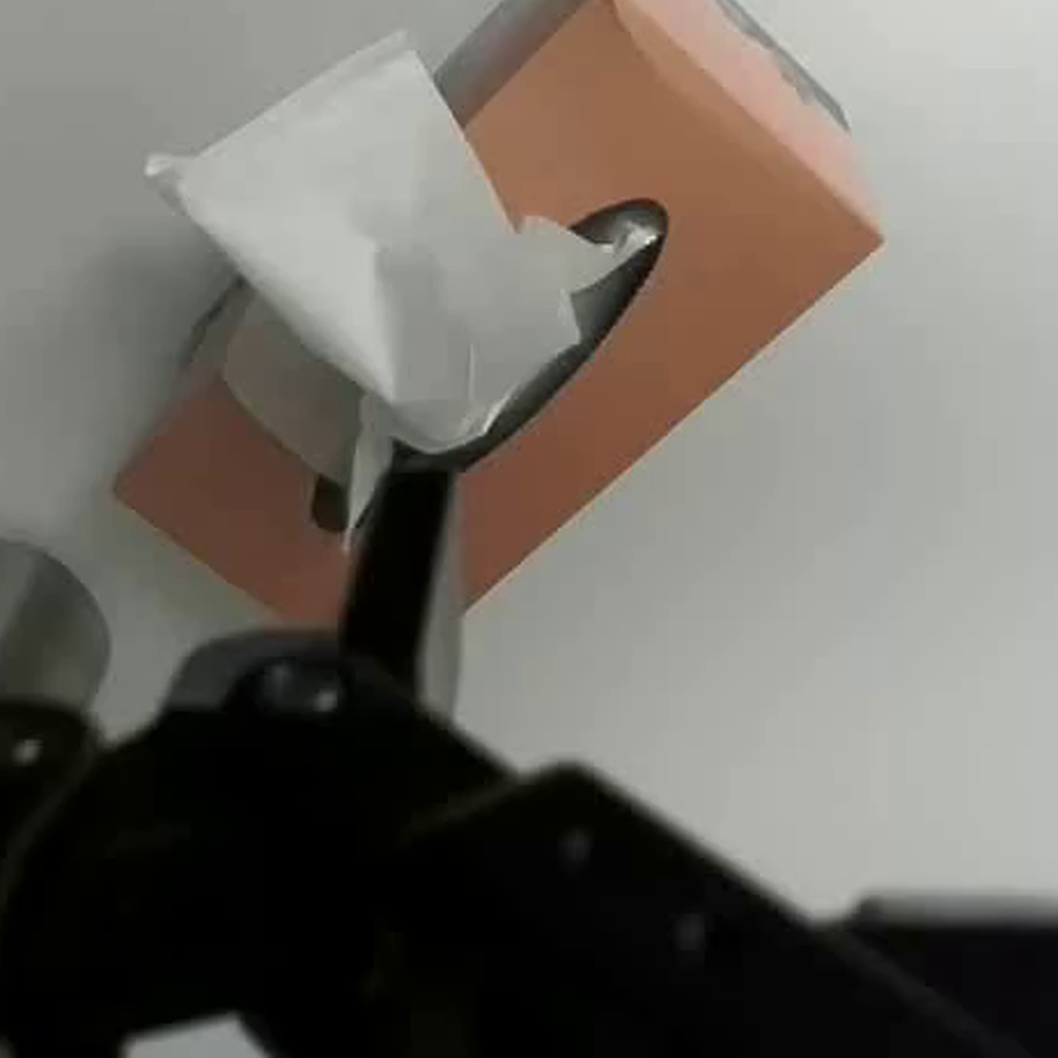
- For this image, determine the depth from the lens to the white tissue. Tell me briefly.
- Somewhere near 17.3 inches.
